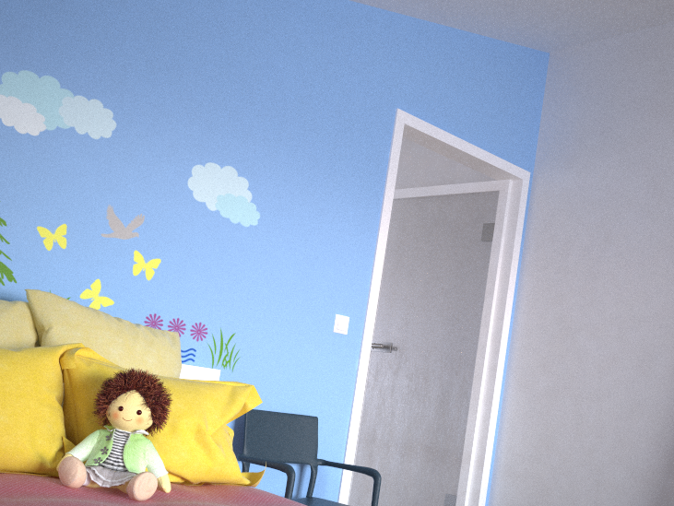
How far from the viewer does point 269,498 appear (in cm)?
228

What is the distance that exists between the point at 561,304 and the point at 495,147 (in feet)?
2.94

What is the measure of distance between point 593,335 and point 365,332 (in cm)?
119

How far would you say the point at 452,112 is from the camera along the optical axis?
411cm

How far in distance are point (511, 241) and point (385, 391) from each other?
1159 millimetres

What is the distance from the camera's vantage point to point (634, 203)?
4004mm

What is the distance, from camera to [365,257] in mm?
3719

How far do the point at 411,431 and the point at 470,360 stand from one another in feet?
1.83

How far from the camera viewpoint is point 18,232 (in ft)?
8.99

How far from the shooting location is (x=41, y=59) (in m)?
2.82

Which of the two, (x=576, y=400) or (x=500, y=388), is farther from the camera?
(x=500, y=388)

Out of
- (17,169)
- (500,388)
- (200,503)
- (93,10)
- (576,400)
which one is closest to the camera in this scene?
(200,503)

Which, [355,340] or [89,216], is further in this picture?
[355,340]

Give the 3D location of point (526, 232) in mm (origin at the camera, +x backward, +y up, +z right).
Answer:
(-4474, 111, 1037)

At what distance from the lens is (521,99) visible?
14.7 ft

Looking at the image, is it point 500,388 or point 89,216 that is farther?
point 500,388

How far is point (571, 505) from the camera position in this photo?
3861 mm

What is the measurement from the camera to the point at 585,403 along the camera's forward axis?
12.9ft

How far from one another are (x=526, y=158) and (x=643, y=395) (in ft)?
4.80

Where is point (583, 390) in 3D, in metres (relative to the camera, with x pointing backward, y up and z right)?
(-3.96, -0.68, 1.22)

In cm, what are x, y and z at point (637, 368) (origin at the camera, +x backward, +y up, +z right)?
(-378, -54, 142)

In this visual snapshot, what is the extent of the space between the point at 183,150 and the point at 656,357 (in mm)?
2306

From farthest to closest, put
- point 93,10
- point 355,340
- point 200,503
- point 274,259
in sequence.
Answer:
point 355,340 → point 274,259 → point 93,10 → point 200,503
